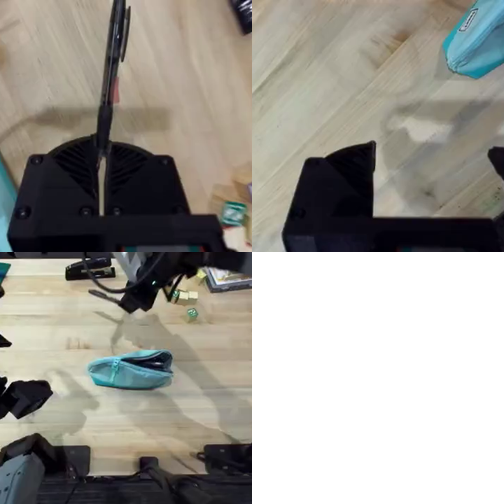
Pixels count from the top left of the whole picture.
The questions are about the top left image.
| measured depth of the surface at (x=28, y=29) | 0.292 meters |
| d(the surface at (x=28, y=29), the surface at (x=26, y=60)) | 0.037 meters |
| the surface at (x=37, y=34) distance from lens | 0.295 meters |
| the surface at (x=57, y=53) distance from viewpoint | 0.303 meters |
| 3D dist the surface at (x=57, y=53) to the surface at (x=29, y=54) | 0.033 meters |
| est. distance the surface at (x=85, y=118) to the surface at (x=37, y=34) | 0.116 meters |
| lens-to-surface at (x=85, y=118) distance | 0.317 meters |
